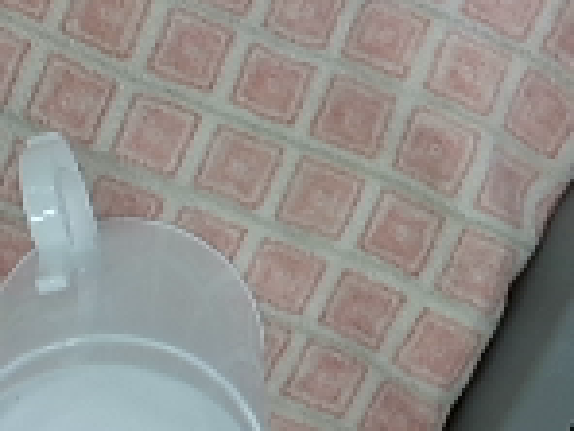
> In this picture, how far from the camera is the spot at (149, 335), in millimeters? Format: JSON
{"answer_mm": 234}
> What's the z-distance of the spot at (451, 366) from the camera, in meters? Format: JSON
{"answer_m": 0.304}
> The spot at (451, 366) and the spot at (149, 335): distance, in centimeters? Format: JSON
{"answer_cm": 10.0}
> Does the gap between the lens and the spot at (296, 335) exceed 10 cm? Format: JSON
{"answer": true}
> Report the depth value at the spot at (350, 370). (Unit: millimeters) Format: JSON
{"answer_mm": 311}
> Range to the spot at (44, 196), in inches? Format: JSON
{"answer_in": 9.9}
